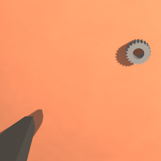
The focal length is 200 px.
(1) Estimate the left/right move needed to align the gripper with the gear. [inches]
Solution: right by 2 in
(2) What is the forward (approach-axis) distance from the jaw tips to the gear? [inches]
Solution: about 4 in
